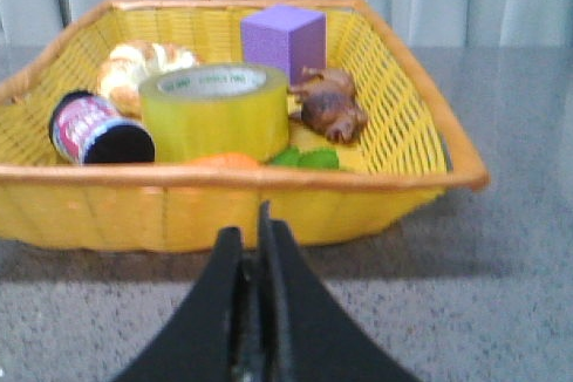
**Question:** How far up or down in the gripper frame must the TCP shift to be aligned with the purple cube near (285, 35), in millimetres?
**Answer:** down: 48

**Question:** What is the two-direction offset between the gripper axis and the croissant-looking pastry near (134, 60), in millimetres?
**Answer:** left: 102, then down: 66

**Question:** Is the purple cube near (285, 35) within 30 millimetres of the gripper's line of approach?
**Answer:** no

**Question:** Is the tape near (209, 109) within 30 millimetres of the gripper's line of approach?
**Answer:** no

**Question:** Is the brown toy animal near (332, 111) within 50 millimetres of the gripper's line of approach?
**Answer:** no

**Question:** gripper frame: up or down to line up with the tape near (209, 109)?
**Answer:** down

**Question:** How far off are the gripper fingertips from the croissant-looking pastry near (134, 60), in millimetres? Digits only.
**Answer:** 410

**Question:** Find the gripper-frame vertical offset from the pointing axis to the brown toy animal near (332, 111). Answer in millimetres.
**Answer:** down: 85

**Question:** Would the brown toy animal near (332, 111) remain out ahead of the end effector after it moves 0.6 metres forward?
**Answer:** no

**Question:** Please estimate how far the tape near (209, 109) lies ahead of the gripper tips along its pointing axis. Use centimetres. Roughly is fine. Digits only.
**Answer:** 26

